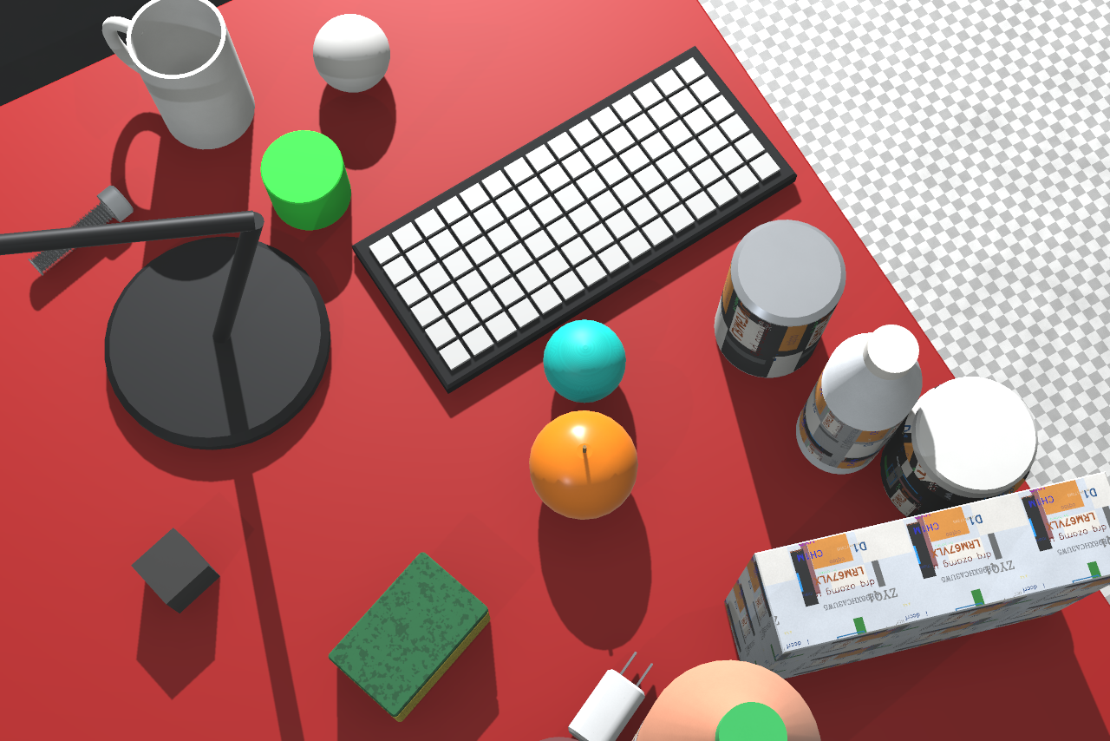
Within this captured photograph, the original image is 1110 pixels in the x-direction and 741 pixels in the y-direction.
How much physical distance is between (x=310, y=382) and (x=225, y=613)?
6.53 inches

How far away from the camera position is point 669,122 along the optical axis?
1063 mm

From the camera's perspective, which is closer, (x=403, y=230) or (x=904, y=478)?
(x=904, y=478)

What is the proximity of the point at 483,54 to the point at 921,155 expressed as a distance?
99.8cm

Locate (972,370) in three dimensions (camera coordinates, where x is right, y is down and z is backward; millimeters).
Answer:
(532, -1, -1833)

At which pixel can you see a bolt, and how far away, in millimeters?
(98, 215), 1035 millimeters

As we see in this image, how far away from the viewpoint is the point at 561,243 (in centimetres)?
103.0

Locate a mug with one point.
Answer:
(183, 47)

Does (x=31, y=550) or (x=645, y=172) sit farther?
(x=645, y=172)

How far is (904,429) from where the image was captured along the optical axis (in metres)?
0.922

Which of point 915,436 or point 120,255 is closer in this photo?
point 915,436

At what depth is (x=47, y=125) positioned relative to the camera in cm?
107.9

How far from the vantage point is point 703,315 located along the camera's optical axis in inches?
40.51

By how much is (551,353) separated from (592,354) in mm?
29

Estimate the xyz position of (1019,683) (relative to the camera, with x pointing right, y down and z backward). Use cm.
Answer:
(30.4, 20.5, -94.4)

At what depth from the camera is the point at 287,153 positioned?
1.021 meters

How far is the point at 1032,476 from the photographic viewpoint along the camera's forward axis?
5.864 feet

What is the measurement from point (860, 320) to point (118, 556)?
540 millimetres

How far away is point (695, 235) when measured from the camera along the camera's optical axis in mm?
1035
